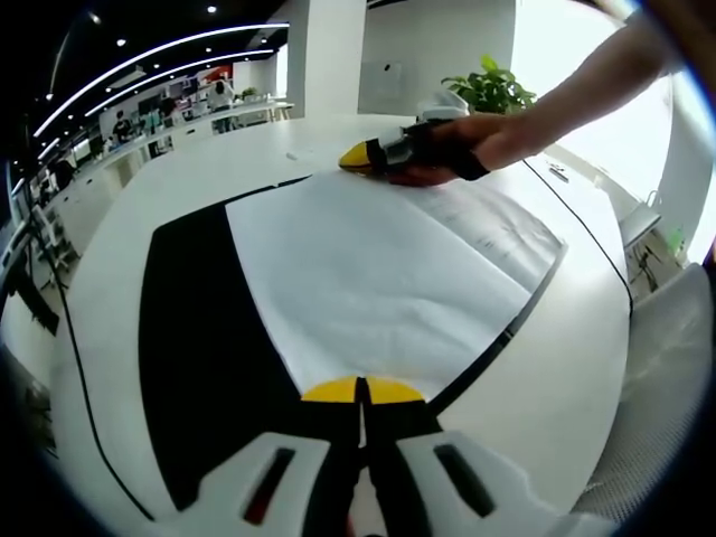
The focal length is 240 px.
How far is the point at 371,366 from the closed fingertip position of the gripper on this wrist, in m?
0.01

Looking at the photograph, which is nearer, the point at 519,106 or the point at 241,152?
the point at 241,152

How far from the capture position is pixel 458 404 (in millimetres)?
113

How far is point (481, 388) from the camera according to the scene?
0.12m

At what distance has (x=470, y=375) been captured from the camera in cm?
12.6

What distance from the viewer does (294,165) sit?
0.37m

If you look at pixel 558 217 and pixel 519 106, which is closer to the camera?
pixel 558 217

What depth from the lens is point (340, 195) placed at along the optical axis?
269 millimetres

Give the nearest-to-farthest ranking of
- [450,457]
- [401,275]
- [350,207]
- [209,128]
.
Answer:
[450,457]
[401,275]
[350,207]
[209,128]

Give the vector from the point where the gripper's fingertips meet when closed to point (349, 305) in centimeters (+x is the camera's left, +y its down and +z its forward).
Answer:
(1.1, -3.3, 4.3)

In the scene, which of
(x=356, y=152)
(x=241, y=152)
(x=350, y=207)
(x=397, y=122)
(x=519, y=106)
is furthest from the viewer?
(x=397, y=122)

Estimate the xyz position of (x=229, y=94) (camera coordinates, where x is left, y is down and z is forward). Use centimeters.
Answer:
(239.1, -315.8, 291.5)

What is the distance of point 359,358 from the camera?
131 mm

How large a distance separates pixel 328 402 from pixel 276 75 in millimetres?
6882

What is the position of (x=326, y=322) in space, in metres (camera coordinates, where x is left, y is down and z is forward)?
(0.023, 0.035, 0.148)

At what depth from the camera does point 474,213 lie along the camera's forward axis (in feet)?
0.84

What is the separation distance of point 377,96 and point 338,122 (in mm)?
2824

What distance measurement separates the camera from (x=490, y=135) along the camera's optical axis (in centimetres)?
20.7

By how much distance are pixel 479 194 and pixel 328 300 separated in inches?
10.98

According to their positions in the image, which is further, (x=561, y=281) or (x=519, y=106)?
(x=519, y=106)

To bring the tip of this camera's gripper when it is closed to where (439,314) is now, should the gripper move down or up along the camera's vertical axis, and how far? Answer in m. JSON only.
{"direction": "up", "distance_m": 0.026}

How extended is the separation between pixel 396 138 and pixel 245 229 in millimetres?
207

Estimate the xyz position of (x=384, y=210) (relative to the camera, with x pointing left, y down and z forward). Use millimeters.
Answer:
(-25, -61, 246)

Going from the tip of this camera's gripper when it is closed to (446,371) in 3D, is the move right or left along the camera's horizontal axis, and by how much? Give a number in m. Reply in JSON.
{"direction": "right", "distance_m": 0.048}

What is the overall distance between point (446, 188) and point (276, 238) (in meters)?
0.24

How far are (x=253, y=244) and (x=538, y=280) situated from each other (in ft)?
0.90

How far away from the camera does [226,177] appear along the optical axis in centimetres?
33.3
